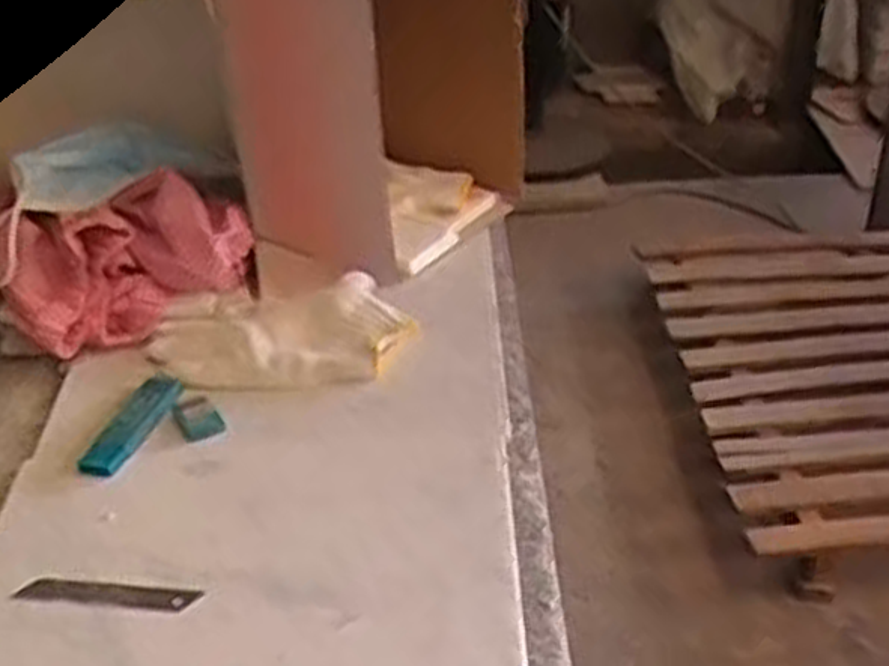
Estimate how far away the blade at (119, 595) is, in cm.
63.4
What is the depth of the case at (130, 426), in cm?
74.8
